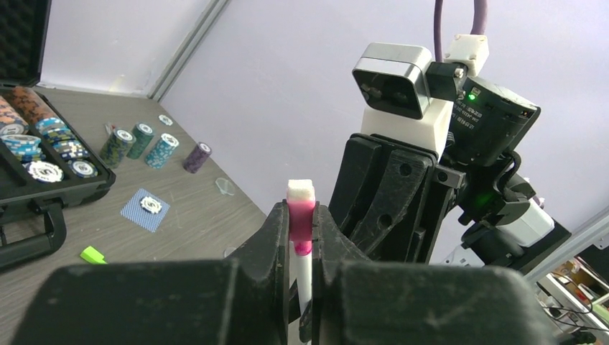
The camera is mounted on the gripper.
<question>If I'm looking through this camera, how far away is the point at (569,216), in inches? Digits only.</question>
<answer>26.3</answer>
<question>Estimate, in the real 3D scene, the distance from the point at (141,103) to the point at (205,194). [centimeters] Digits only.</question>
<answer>32.3</answer>
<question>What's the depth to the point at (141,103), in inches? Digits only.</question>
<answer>31.8</answer>
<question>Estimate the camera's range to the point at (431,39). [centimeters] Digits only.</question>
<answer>70.2</answer>
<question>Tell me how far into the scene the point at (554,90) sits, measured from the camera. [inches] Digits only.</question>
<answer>25.5</answer>
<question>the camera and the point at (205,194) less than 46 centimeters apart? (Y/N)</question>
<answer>N.</answer>
